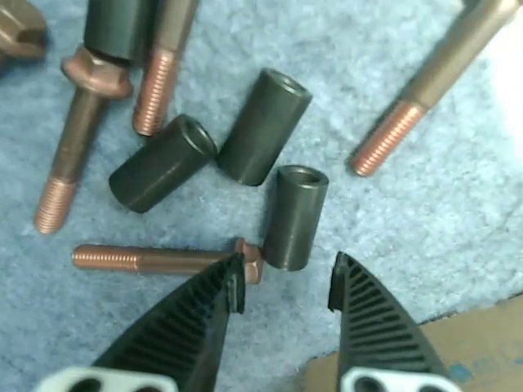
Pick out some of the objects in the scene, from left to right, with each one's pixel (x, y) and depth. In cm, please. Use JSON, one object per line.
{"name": "copper flange bolt", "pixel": [98, 80], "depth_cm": 10.7}
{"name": "black metal cylinder", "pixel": [118, 28], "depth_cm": 10.1}
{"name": "copper flange bolt", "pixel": [128, 259], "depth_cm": 14.3}
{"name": "copper flange bolt", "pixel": [176, 16], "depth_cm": 10.4}
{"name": "black metal cylinder", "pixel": [184, 147], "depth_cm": 11.4}
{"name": "black metal cylinder", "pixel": [276, 103], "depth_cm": 10.8}
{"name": "black metal cylinder", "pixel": [301, 191], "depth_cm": 11.9}
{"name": "copper flange bolt", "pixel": [467, 37], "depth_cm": 10.3}
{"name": "cardboard box", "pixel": [481, 350], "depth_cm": 13.4}

